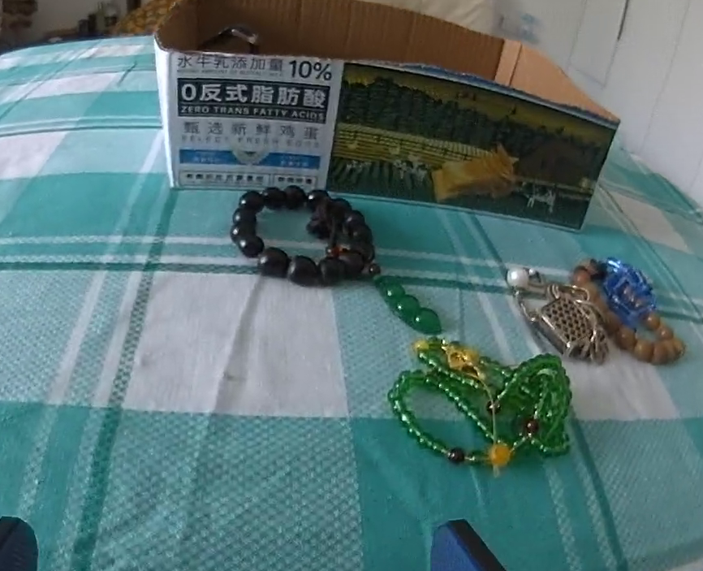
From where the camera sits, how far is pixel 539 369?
179 mm

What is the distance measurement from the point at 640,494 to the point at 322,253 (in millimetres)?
177

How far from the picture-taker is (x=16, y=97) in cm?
38.3

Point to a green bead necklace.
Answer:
(488, 407)

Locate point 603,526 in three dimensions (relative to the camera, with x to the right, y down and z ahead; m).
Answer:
(0.096, 0.078, 0.150)

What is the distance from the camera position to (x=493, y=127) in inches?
10.72

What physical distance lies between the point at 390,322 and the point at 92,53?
561 mm

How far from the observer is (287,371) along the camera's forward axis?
0.572 ft

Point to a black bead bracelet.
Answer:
(301, 236)

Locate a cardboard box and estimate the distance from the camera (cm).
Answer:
(386, 131), 26.6 cm

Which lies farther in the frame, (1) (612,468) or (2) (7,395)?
(1) (612,468)

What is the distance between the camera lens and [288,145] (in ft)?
0.858

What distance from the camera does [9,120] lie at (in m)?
0.331

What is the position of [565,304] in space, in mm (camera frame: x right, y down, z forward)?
(104, 5, 227)

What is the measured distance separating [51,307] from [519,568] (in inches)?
7.72

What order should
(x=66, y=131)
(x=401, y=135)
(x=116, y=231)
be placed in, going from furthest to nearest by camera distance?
(x=66, y=131)
(x=401, y=135)
(x=116, y=231)

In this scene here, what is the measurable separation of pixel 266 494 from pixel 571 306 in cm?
16.8

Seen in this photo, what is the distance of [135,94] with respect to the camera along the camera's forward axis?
1.287ft

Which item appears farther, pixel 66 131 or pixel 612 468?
pixel 66 131

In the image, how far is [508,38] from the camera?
2495 millimetres

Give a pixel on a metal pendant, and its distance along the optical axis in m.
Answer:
[569, 326], 0.220 m
